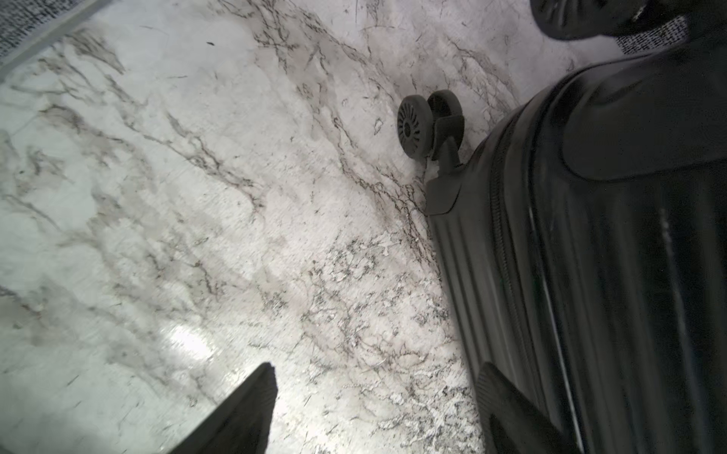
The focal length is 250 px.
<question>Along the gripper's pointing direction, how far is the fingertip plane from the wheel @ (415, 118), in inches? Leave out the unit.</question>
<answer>7</answer>
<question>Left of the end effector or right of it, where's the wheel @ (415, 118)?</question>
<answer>right</answer>
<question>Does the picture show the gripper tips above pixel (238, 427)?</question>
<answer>yes</answer>
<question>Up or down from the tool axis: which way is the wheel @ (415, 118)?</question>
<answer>up</answer>
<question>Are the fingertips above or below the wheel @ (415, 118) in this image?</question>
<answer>below</answer>
